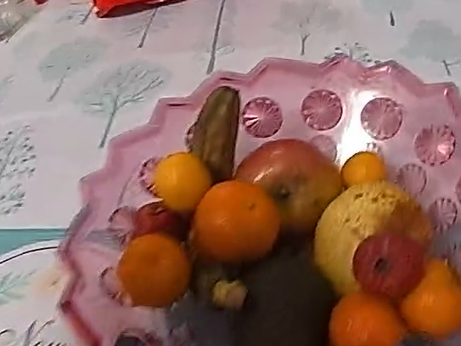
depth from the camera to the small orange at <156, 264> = 27 centimetres
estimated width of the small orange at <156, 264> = 4 centimetres
